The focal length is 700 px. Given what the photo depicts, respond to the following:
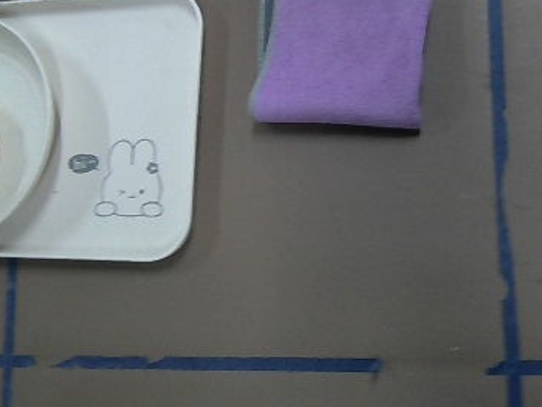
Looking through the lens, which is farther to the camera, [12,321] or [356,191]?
[12,321]

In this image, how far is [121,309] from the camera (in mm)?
556

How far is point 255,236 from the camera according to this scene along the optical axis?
529mm

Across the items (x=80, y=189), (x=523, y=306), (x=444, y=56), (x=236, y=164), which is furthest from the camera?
(x=80, y=189)

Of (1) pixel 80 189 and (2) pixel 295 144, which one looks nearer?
(2) pixel 295 144

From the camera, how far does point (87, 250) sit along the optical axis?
22.48 inches

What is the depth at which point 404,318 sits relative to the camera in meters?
0.48

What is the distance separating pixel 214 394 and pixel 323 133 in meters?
0.21

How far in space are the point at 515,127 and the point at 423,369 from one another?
180 mm

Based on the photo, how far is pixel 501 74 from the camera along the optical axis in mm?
486

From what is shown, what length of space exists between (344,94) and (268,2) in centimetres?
11.0

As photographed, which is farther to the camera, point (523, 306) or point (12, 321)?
point (12, 321)

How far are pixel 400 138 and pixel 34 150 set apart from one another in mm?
304

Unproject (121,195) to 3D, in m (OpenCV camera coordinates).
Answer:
(-0.118, -0.006, 0.569)

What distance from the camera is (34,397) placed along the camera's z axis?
57.1cm

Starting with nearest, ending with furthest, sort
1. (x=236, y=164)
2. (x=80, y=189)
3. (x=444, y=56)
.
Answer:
(x=444, y=56)
(x=236, y=164)
(x=80, y=189)

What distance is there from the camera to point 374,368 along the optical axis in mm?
485

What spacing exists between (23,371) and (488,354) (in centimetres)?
36.4

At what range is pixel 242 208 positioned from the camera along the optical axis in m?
0.54

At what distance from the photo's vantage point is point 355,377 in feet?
1.60

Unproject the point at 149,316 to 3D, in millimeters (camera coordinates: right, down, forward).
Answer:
(-93, 87, 548)

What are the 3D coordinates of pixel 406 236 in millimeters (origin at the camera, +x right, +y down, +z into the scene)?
(96, 24, 492)

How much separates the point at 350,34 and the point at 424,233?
157 millimetres
